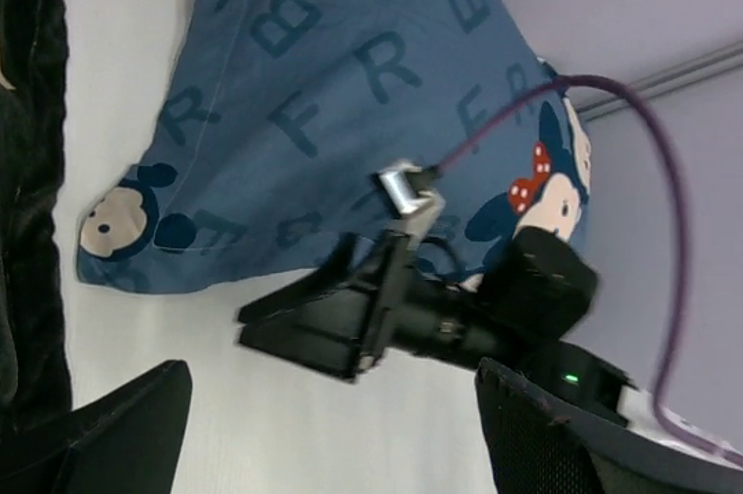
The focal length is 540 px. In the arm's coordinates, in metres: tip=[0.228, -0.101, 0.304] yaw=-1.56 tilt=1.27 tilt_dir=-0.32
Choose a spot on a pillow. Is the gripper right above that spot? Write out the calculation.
Pillow: at (315, 80)
Where the gripper would land: (19, 410)
Gap right in the image ~ 0.160 m
Gap up in the image ~ 0.274 m
Image right, in the arm's axes = (cos(yaw), sin(yaw)) = (cos(-1.56), sin(-1.56)) = (0.011, -1.000)
Image up, in the arm's axes = (-sin(yaw), cos(yaw)) = (1.000, 0.011)
Move = gap right * image right + gap up * image up = 0.160 * (0.011, -1.000) + 0.274 * (1.000, 0.011) = (0.276, -0.157) m
Goal = tip + move = (0.228, -0.101) + (0.276, -0.157) = (0.504, -0.258) m
Length of the move = sqrt(0.276**2 + (-0.157)**2) = 0.318 m
Lined up (within 0.02 m)? 0.318 >= 0.02, so no
